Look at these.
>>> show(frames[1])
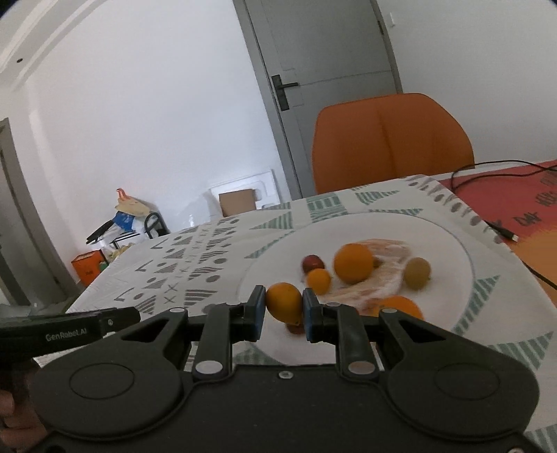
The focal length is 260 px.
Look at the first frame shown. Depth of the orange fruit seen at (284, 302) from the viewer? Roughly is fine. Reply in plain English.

From the lens, the orange fruit seen at (284, 302) is about 0.12 m away.

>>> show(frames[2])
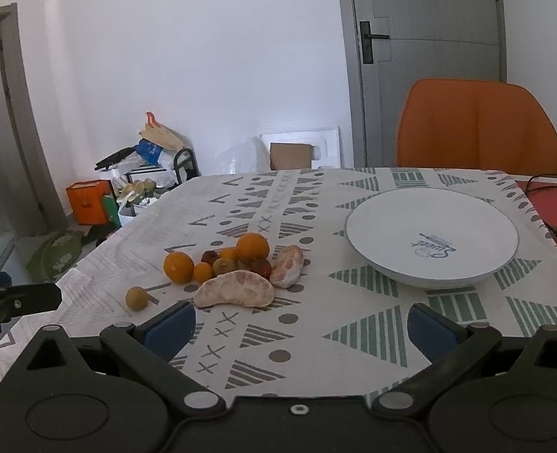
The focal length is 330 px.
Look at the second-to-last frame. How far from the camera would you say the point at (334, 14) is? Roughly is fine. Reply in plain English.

The camera sees the point at (334, 14) at a depth of 1.19 m.

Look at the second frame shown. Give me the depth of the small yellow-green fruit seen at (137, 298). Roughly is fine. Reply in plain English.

The camera's distance to the small yellow-green fruit seen at (137, 298) comes out to 0.36 m.

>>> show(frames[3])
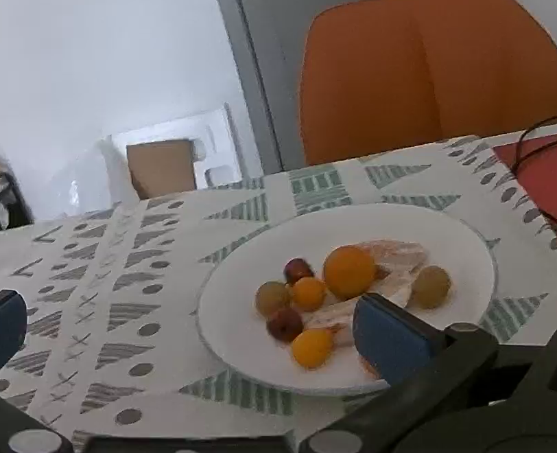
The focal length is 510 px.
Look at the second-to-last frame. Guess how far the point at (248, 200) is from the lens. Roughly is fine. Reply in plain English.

The camera's distance to the point at (248, 200) comes out to 0.58 m.

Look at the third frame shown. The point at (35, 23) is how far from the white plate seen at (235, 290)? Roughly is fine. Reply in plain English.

The straight-line distance between the white plate seen at (235, 290) and the point at (35, 23) is 1.71 m.

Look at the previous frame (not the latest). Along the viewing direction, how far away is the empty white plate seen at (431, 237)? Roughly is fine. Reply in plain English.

The camera's distance to the empty white plate seen at (431, 237) comes out to 0.39 m.

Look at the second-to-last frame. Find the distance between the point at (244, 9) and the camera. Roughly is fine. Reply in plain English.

The depth of the point at (244, 9) is 1.57 m.

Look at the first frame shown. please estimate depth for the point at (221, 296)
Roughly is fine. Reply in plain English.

The estimated depth of the point at (221, 296) from the camera is 0.29 m.

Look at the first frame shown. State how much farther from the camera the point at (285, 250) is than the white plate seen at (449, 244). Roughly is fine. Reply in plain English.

The difference in camera distance, the point at (285, 250) minus the white plate seen at (449, 244), is 0.08 m.

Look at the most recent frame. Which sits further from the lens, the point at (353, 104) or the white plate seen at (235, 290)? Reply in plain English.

For the white plate seen at (235, 290) versus the point at (353, 104), the deeper object is the point at (353, 104).

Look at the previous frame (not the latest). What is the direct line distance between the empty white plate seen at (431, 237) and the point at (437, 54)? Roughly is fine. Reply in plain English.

The distance separating the empty white plate seen at (431, 237) and the point at (437, 54) is roughly 1.52 m.

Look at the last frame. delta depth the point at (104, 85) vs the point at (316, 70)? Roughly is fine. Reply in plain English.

How much farther the point at (104, 85) is than the point at (316, 70) from the camera: 0.97 m.

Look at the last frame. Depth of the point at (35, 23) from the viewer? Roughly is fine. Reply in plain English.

Seen from the camera, the point at (35, 23) lies at a depth of 1.64 m.

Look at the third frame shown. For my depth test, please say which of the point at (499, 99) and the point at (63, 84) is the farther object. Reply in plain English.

When the point at (499, 99) and the point at (63, 84) are compared by camera distance, the farther is the point at (63, 84).

